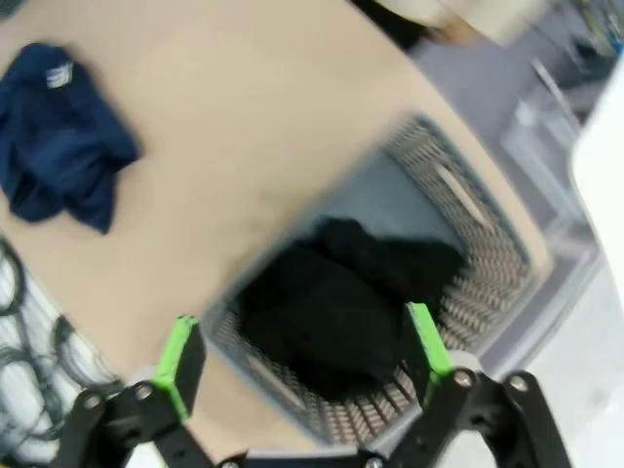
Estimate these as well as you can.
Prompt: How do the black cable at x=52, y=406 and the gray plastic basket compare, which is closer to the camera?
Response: The gray plastic basket

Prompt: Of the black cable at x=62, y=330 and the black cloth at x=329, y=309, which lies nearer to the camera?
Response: The black cloth

